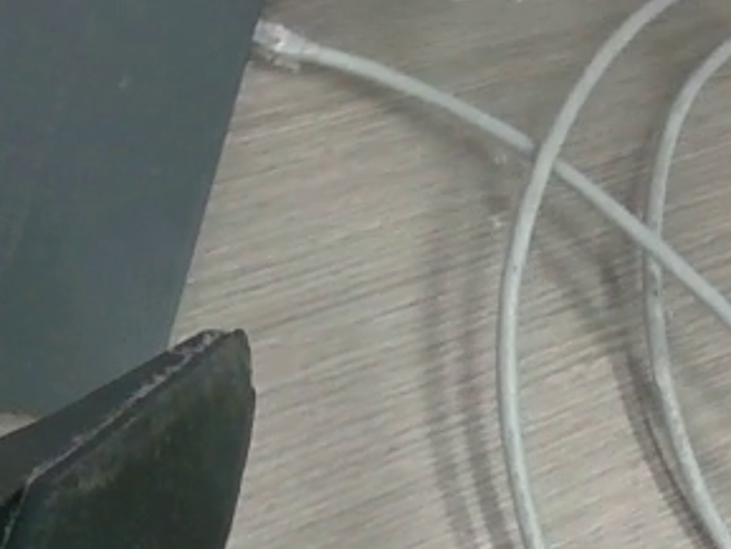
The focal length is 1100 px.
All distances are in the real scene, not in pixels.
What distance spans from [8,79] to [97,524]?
246 mm

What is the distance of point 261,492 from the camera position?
33.6 centimetres

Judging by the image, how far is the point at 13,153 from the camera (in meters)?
0.323

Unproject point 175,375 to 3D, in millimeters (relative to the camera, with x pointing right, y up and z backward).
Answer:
(-21, -11, -129)

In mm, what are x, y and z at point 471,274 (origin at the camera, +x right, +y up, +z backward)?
(36, 0, -362)

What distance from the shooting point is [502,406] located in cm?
34.0

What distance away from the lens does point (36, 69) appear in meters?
0.330

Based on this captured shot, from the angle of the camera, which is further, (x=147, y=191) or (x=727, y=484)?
(x=727, y=484)

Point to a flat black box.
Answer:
(24, 137)

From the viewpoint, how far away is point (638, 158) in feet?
1.254

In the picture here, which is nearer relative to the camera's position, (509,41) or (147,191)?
(147,191)

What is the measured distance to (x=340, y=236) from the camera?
358 millimetres

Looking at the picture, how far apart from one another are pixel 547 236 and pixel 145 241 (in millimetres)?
132

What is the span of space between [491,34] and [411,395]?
13.1cm

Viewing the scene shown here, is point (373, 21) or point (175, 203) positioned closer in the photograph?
point (175, 203)

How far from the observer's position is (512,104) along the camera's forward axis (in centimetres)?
37.8

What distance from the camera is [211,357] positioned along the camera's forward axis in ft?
0.458

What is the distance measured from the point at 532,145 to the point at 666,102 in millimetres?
77
